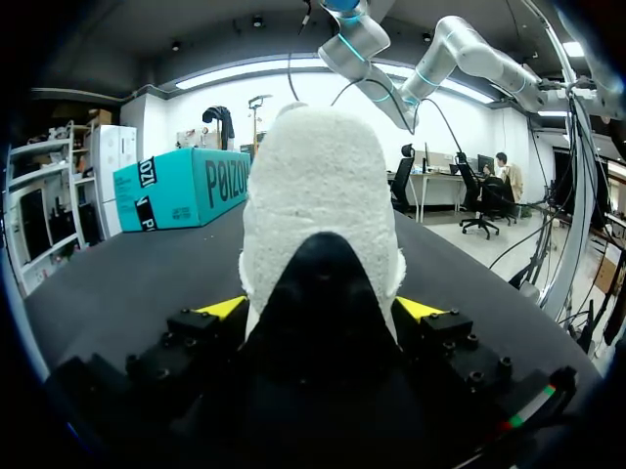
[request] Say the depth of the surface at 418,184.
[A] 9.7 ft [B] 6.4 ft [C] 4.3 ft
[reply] A
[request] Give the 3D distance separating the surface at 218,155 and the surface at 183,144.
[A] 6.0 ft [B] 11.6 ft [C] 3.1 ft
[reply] B
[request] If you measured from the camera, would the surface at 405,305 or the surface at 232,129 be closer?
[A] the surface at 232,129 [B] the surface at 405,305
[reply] B
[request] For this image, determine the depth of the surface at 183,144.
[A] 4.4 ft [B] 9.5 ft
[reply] B
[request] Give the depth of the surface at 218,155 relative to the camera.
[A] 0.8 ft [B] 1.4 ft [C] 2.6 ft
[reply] B
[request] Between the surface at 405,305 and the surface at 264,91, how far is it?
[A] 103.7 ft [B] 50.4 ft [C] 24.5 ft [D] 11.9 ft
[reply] D
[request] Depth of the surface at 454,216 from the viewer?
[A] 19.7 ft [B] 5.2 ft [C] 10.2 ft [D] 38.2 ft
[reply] C
